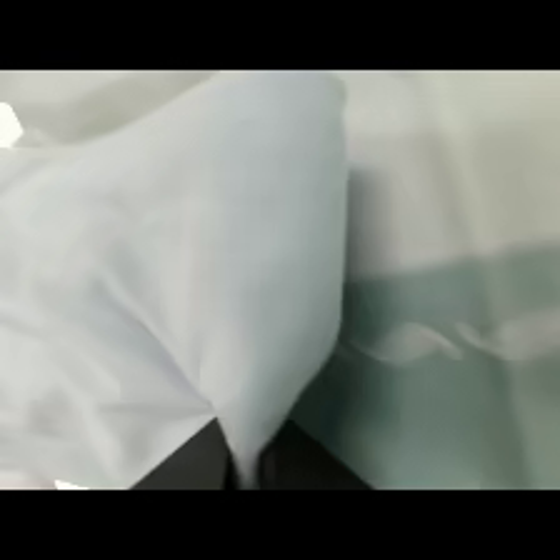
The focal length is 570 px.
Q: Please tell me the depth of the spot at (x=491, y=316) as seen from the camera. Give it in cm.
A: 13.3
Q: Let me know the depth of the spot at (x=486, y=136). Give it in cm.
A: 12.1
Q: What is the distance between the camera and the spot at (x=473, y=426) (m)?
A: 0.143
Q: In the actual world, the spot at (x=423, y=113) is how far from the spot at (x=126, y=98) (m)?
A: 0.111
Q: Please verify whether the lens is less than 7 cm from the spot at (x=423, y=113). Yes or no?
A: No
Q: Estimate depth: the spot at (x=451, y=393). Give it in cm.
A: 14.6
